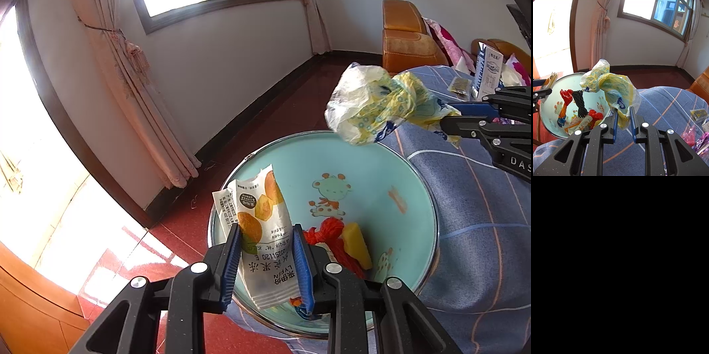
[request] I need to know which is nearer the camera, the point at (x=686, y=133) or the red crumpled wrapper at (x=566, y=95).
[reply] the point at (x=686, y=133)
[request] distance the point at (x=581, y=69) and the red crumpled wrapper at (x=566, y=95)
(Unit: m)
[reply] ~0.991 m
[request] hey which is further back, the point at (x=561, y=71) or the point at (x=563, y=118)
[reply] the point at (x=561, y=71)
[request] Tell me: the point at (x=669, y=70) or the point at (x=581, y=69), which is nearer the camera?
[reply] the point at (x=581, y=69)
